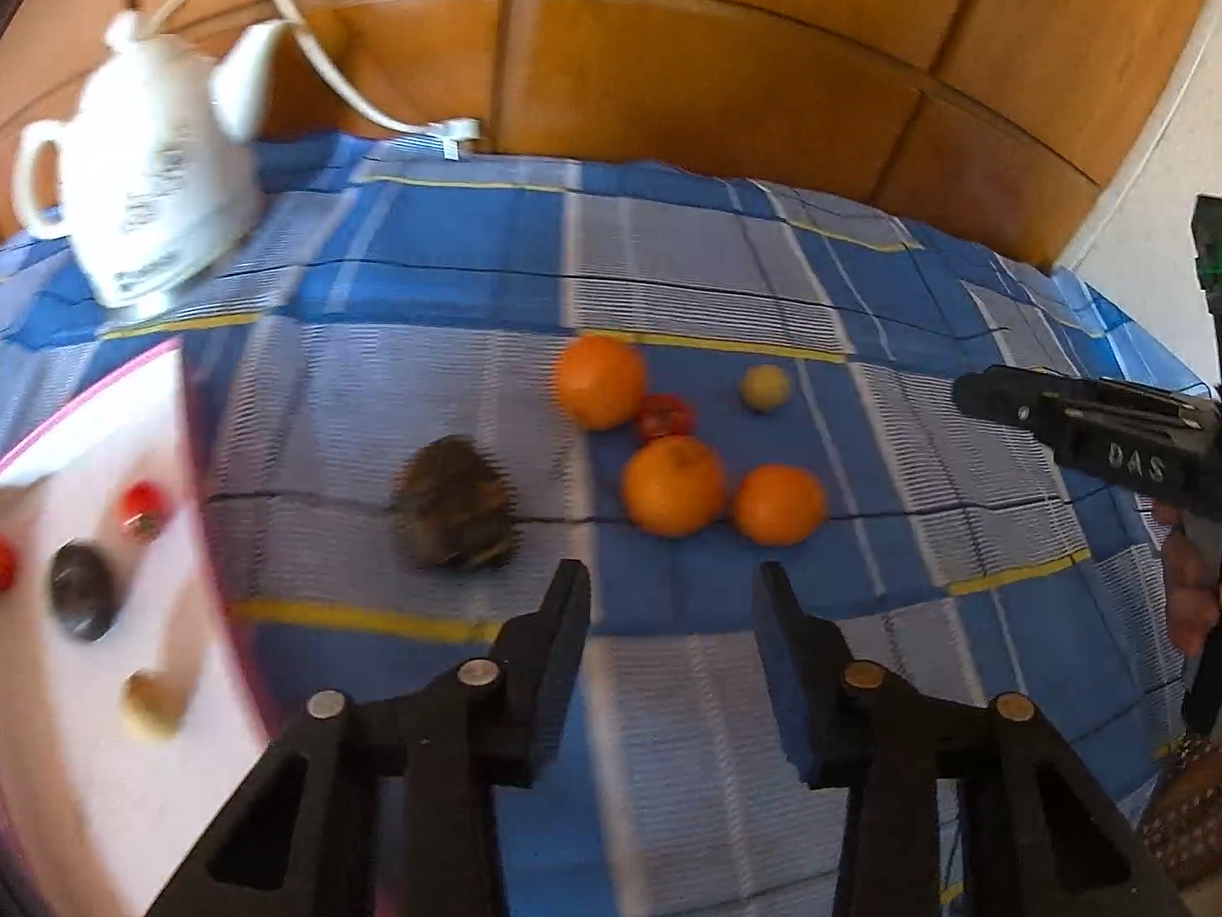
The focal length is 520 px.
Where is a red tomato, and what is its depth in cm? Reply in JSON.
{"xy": [665, 416], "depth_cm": 22.3}
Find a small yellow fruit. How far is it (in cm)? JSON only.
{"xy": [766, 387], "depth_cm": 25.9}
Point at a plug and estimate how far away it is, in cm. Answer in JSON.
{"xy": [454, 134], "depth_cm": 33.9}
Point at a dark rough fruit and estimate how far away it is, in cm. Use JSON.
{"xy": [454, 505], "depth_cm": 16.7}
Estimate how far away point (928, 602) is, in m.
0.22
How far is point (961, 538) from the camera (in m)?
0.25
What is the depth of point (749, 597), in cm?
20.3
